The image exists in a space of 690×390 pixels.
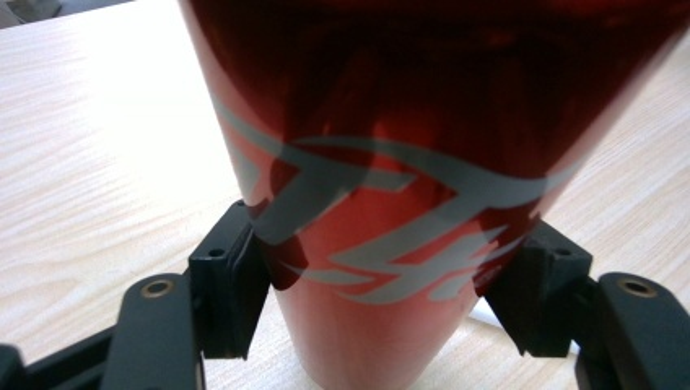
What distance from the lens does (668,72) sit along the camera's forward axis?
1.022ft

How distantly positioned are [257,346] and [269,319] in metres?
0.01

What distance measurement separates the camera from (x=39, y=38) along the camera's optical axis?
35.1 cm

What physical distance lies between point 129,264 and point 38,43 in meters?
0.30

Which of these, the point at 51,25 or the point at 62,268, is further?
the point at 51,25

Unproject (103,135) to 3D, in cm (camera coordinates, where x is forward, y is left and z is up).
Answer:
(25.7, 17.8, 4.4)

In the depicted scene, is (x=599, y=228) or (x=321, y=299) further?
(x=599, y=228)

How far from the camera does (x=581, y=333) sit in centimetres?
6.9

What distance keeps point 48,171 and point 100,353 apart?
0.780ft

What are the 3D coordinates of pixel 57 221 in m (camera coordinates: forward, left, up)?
(0.209, 0.172, -0.016)

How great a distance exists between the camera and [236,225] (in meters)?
0.08

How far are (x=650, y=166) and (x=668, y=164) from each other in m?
0.01

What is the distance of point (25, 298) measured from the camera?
0.588 ft

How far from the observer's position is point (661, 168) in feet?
0.78

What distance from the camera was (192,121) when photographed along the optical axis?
26.8 cm

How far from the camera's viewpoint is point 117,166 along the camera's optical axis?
0.780ft

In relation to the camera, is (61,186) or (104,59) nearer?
(61,186)

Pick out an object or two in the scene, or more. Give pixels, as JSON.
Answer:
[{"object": "can", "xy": [391, 202]}]
